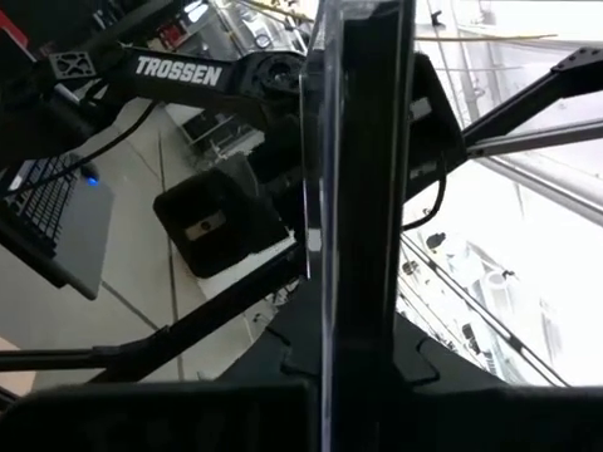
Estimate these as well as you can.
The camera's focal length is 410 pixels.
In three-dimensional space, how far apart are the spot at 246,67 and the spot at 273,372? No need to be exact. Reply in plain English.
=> Measured in 3D, the distance from the spot at 246,67 to the spot at 273,372 is 0.3 meters.
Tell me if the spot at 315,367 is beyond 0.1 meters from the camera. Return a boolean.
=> false
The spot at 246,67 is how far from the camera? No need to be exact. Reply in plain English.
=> The spot at 246,67 appears at a camera distance of 0.4 meters.
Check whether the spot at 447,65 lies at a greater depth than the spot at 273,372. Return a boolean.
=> true
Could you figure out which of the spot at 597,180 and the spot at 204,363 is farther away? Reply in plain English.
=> Of the spot at 597,180 and the spot at 204,363, the one with the larger depth is the spot at 204,363.
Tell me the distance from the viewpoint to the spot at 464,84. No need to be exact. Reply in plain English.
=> From the lens, the spot at 464,84 is about 3.1 meters away.
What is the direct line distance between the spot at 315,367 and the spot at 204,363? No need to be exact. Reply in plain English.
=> The direct distance between the spot at 315,367 and the spot at 204,363 works out to 3.7 meters.
